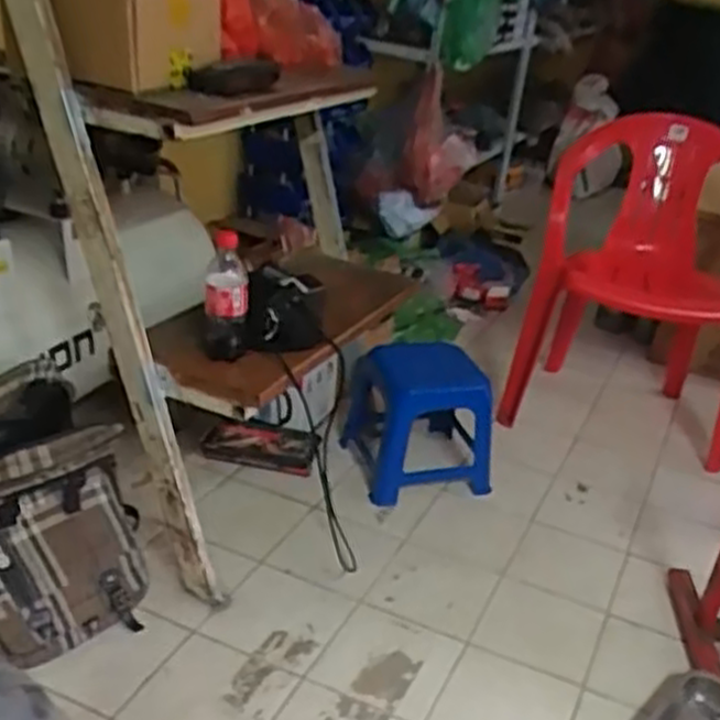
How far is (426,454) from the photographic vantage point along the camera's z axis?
1.823 m

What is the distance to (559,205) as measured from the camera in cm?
174.6

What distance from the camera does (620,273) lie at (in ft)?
6.518

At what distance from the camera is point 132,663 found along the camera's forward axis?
1254mm

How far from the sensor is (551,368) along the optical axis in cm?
214.1

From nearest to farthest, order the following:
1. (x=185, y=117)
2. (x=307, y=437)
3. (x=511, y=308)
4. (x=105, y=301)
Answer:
(x=185, y=117) → (x=105, y=301) → (x=307, y=437) → (x=511, y=308)

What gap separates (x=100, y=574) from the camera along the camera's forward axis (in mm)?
1258

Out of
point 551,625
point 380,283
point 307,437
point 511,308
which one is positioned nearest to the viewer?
point 551,625

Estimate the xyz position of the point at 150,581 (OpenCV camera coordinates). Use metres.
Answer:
(-0.336, 0.359, 1.371)

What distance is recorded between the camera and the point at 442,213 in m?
2.633

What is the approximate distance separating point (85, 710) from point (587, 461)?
112.3cm

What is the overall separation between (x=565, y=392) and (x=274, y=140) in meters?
0.963

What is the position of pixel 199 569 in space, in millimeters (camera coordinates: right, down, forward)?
(-257, 340, 1370)

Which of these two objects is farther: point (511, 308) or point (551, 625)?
point (511, 308)

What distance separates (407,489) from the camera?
1673 mm

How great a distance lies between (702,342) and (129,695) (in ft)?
5.346

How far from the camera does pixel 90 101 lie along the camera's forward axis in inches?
42.56

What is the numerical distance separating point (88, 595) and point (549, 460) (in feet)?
3.255

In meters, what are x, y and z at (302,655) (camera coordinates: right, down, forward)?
(-0.089, 0.458, 1.292)

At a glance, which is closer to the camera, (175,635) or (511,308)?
(175,635)

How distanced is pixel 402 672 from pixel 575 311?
1053 millimetres

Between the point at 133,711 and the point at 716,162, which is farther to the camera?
the point at 716,162

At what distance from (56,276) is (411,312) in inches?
36.97
